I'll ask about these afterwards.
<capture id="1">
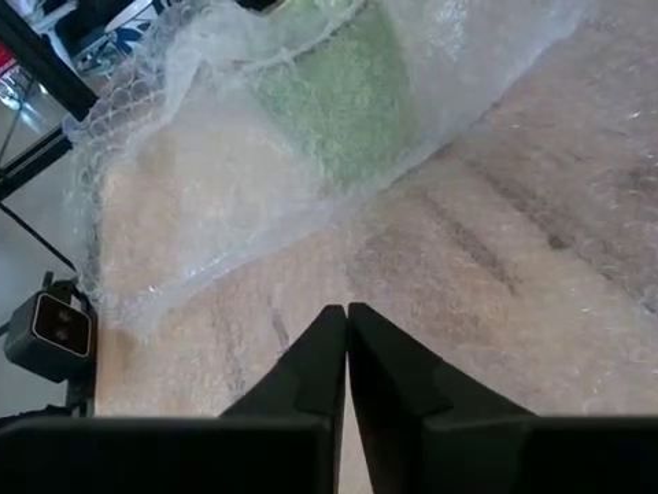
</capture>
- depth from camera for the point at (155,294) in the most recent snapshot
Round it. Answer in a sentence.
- From where the picture was taken, the point at (155,294) in the most recent snapshot is about 0.32m away.
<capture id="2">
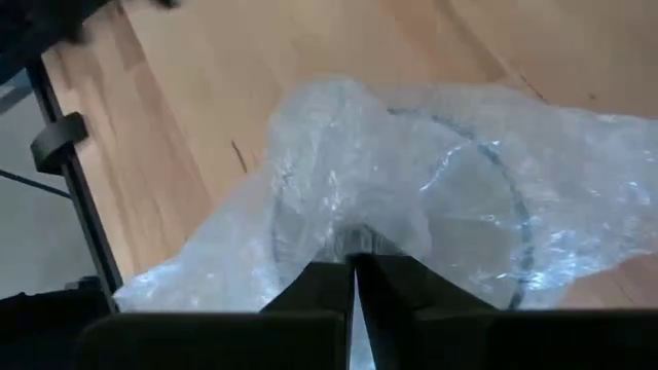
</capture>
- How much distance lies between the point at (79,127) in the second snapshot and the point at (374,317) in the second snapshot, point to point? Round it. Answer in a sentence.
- distance from the point at (79,127) in the second snapshot to the point at (374,317) in the second snapshot is roughly 0.32m
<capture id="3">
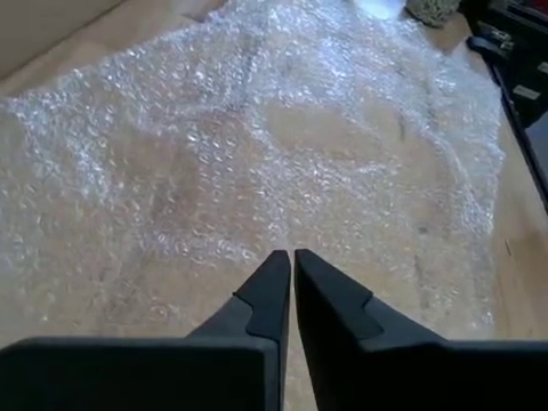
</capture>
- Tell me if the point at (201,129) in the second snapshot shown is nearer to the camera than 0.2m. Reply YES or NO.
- NO.
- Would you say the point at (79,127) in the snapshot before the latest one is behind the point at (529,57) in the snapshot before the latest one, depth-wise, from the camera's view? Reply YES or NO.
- YES.
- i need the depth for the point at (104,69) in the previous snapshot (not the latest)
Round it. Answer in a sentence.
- The point at (104,69) in the previous snapshot (not the latest) sits 0.29m from the camera.
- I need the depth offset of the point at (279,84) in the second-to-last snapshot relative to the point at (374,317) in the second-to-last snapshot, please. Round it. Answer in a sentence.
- The depth of the point at (279,84) in the second-to-last snapshot minus the depth of the point at (374,317) in the second-to-last snapshot comes out to 0.16m.
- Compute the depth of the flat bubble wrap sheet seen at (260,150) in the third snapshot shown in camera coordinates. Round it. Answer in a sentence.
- The distance from the camera to the flat bubble wrap sheet seen at (260,150) in the third snapshot shown is 0.26m.
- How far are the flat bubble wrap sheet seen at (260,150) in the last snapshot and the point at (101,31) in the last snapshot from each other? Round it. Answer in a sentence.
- The distance of the flat bubble wrap sheet seen at (260,150) in the last snapshot from the point at (101,31) in the last snapshot is about 0.16m.
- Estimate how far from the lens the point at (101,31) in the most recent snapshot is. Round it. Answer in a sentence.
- The camera's distance to the point at (101,31) in the most recent snapshot comes out to 0.28m.
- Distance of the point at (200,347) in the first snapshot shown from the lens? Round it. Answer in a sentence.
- The distance between the lens and the point at (200,347) in the first snapshot shown is 0.27m.
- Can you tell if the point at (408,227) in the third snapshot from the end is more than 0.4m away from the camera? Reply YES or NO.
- NO.
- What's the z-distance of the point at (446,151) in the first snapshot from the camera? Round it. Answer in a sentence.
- In camera coordinates, the point at (446,151) in the first snapshot has a depth of 0.28m.
